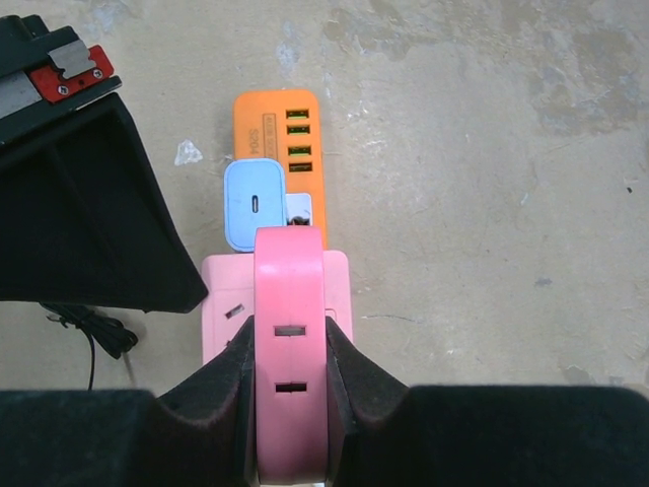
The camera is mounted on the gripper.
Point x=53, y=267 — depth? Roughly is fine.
0.12 m
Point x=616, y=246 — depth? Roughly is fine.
0.29 m
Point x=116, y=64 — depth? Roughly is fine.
0.28 m
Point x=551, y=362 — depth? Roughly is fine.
0.27 m
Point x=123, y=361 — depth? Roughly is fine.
0.25 m
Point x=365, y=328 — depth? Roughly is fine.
0.26 m
